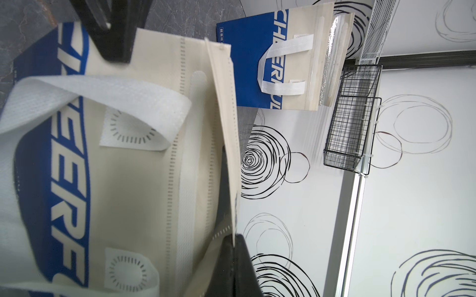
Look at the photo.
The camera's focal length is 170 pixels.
gripper has to go right for the white handle at (293,45)? -> Yep.
For alignment with the bag at (111,165), is a rightward move of the end effector required? -> Nope.
Distance the end effector must still advance to draw even with the white handle at (293,45)? In centimetres, please. Just the number. -> 34.7
